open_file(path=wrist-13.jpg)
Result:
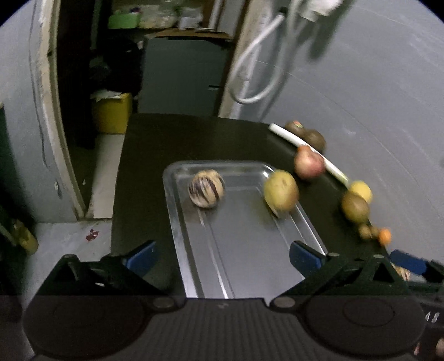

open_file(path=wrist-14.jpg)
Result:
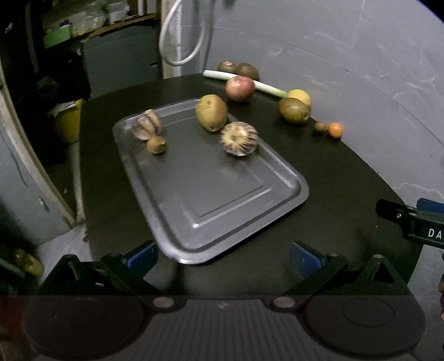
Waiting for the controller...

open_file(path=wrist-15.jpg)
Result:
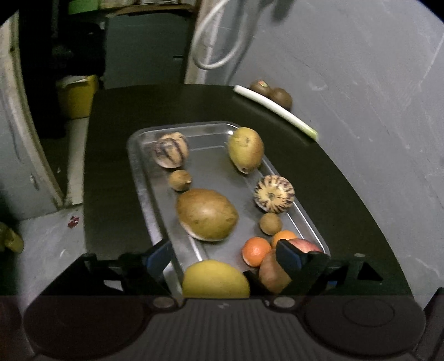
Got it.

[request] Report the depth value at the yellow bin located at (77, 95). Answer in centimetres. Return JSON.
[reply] {"answer_cm": 112.3}
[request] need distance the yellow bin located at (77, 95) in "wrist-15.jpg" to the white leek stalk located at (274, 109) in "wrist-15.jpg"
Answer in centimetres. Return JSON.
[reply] {"answer_cm": 148.3}
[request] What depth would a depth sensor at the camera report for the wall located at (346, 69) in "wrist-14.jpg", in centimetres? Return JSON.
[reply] {"answer_cm": 30.5}
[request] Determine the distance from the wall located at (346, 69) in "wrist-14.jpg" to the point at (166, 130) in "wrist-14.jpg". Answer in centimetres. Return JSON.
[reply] {"answer_cm": 37.2}
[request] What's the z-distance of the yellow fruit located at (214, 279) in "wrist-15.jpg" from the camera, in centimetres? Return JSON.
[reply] {"answer_cm": 15.6}
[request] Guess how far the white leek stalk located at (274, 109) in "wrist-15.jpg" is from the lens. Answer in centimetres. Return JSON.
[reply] {"answer_cm": 47.2}
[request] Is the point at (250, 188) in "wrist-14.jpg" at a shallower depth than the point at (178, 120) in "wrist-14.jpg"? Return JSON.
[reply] {"answer": true}
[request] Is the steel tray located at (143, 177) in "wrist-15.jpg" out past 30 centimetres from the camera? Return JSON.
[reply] {"answer": false}
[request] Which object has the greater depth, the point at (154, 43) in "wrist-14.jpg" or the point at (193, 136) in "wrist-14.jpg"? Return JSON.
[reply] {"answer": "point at (154, 43) in \"wrist-14.jpg\""}
